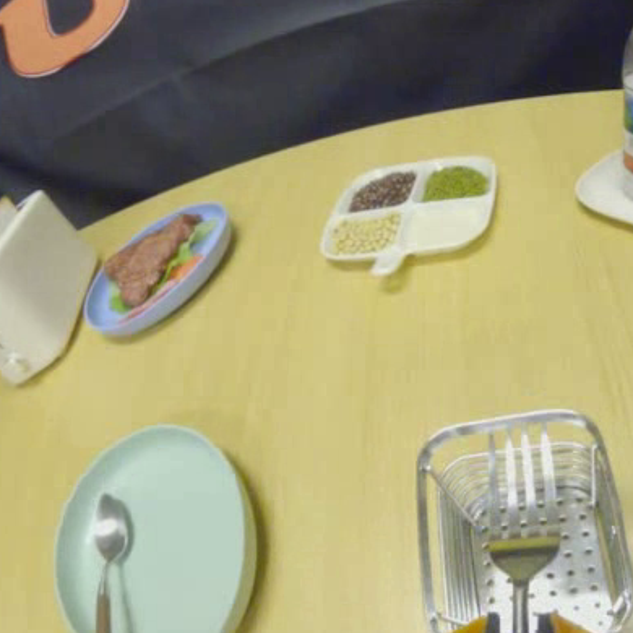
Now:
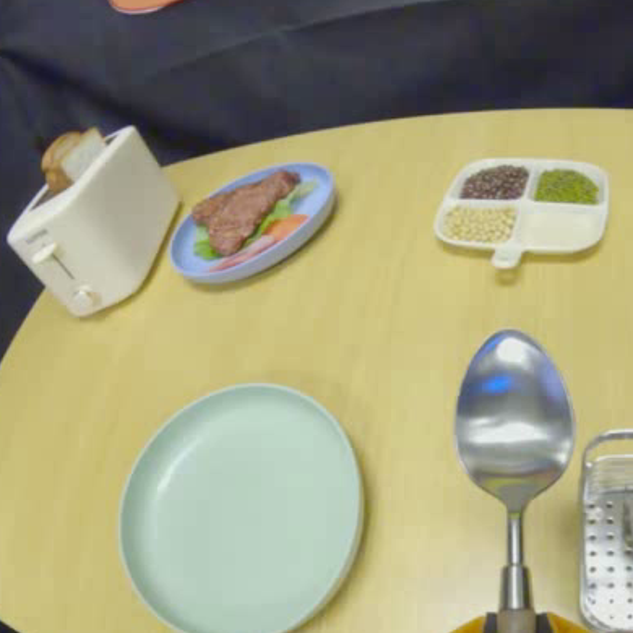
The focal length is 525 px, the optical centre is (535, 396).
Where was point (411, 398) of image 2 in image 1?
[304, 421]
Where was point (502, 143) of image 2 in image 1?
[392, 152]
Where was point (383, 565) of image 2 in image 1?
[285, 594]
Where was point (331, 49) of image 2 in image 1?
[226, 87]
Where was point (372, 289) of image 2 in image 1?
[266, 316]
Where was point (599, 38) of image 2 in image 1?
[483, 33]
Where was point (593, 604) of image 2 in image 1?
hidden
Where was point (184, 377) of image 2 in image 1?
[107, 426]
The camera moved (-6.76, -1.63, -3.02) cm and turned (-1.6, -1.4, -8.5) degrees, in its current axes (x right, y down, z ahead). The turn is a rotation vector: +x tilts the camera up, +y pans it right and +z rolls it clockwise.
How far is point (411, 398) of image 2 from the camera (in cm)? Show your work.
Match in image 1: (304, 421)
Lens distortion: too large to triangulate
Depth ~ 38.7 cm
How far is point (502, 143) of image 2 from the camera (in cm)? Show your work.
Match in image 1: (392, 152)
Lens distortion: too large to triangulate
Depth ~ 60.1 cm
